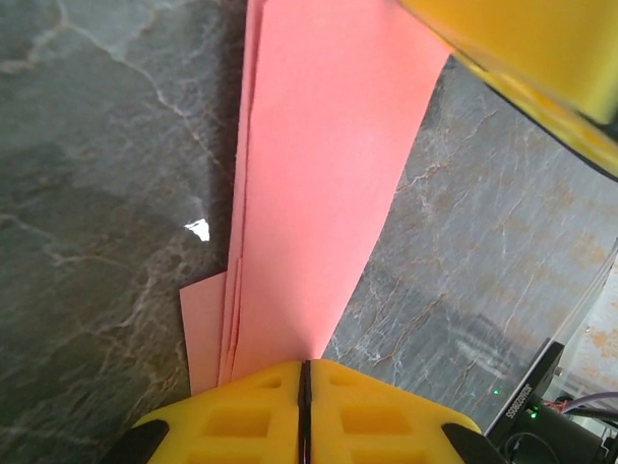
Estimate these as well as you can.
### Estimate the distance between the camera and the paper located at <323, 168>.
0.074m

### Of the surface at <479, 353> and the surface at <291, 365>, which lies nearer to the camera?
The surface at <291, 365>

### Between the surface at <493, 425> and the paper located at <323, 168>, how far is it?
0.368m

